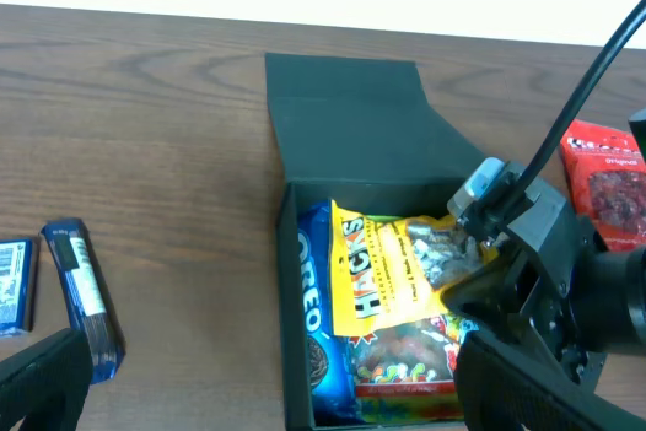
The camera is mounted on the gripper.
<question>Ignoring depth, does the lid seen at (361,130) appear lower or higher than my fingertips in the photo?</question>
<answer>higher</answer>
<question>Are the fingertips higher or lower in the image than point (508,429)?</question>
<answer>higher</answer>
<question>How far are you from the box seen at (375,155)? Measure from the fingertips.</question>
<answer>approx. 12 in</answer>
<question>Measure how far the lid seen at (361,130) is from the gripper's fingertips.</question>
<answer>approx. 14 in</answer>
